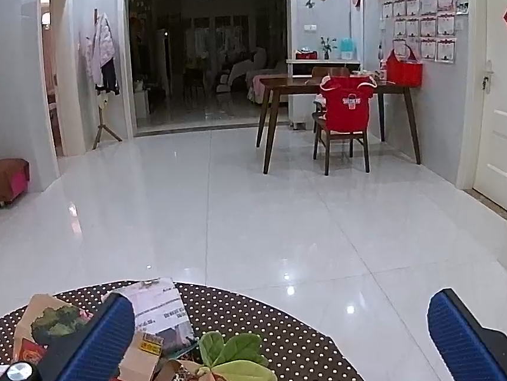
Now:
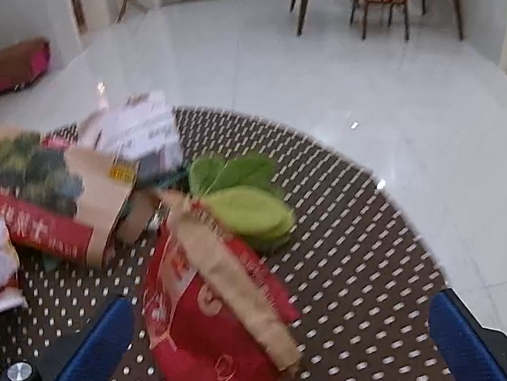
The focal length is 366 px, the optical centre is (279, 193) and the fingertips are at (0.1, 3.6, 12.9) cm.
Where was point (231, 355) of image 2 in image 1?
out of view
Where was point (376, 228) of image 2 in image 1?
[334, 380]
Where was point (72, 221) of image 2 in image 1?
[116, 380]
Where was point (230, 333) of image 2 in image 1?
out of view
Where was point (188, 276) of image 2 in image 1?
out of view
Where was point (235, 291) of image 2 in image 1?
out of view
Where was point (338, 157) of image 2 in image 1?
[306, 328]
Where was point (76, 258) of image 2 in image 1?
out of view
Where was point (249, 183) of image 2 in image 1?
[245, 356]
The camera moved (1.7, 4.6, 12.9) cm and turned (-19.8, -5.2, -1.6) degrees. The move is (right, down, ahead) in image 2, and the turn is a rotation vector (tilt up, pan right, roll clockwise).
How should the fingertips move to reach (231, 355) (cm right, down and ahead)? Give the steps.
In image 1: out of view, so can't triangulate
Estimated depth ≈ 17.0 cm
Right of the camera ≈ -2.5 cm
Down from the camera ≈ 8.2 cm
From the fingertips = (right, down, depth) − fingertips = (-2.5, 8.2, 17.0) − (0.1, 3.6, 12.9) = (-2.6, 4.6, 4.1) cm
Between the fingers? no
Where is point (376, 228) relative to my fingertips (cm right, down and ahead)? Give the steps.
In image 1: (334, 380)
Lens distortion: too large to triangulate
Estimated depth ≈ 26.8 cm
Right of the camera ≈ 7.3 cm
Down from the camera ≈ 2.6 cm
From the fingertips = (right, down, depth) − fingertips = (7.3, 2.6, 26.8) − (0.1, 3.6, 12.9) = (7.2, -1.0, 13.9) cm
Between the fingers? no
